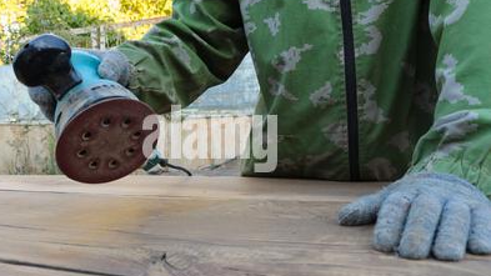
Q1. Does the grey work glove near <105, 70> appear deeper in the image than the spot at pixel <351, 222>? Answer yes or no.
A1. yes

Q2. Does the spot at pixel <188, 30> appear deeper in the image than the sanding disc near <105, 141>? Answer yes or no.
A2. yes

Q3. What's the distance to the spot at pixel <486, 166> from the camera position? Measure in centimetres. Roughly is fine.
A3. It's 99 cm away.

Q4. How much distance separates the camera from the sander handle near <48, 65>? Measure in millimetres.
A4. It's 1114 mm away.

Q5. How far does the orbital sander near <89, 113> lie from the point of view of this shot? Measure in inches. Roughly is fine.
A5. Its depth is about 42 in.

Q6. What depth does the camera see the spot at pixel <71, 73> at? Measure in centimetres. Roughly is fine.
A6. 113 cm.

